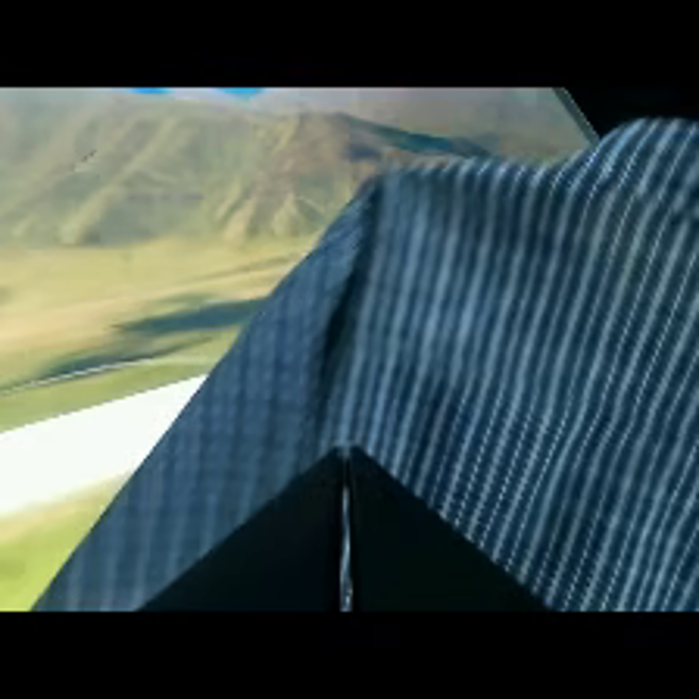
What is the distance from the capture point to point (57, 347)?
623 millimetres

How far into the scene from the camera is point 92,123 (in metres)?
0.748

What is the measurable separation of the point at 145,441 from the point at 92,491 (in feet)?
0.197

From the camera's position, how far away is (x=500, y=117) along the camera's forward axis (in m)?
1.079

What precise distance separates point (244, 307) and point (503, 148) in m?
0.520

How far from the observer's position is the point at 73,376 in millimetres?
618

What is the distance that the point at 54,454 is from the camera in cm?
58.2

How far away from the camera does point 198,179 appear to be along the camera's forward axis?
30.51 inches

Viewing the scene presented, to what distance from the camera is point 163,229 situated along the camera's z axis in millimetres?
725

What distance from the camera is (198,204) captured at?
29.87 inches

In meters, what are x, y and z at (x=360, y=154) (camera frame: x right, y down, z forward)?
(0.041, -0.250, 0.905)

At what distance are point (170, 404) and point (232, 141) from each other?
1.088 feet

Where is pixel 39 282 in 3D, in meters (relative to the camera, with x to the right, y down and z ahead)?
(-0.247, -0.068, 0.643)

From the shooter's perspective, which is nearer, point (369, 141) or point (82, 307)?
point (82, 307)

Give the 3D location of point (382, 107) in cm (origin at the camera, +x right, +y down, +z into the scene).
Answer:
(7.2, -32.8, 96.7)

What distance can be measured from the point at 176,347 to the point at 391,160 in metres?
0.408

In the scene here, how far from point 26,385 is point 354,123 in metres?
0.531

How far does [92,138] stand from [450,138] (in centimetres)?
48.2

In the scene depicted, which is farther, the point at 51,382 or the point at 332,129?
the point at 332,129

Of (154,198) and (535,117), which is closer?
(154,198)

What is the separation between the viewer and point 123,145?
29.62 inches
